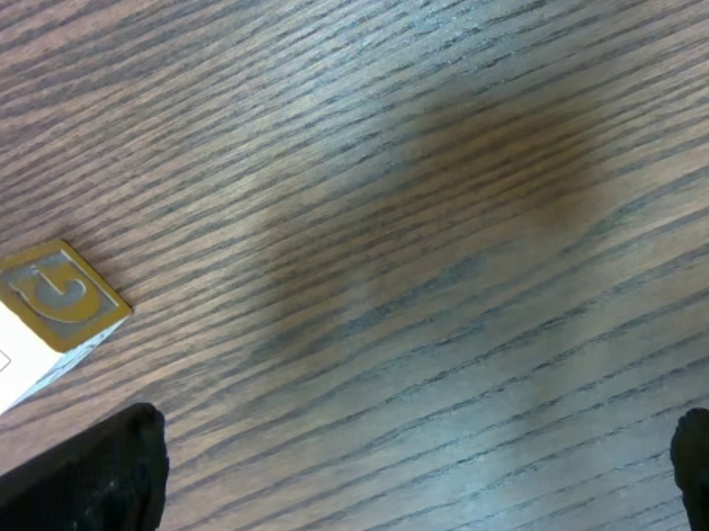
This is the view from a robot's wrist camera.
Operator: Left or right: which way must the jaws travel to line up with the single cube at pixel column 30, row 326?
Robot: Left
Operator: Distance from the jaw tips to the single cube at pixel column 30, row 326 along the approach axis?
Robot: 1.2 in
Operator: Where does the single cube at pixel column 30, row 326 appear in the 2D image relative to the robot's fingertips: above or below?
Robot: Above
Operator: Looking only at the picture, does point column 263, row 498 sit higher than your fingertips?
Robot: No
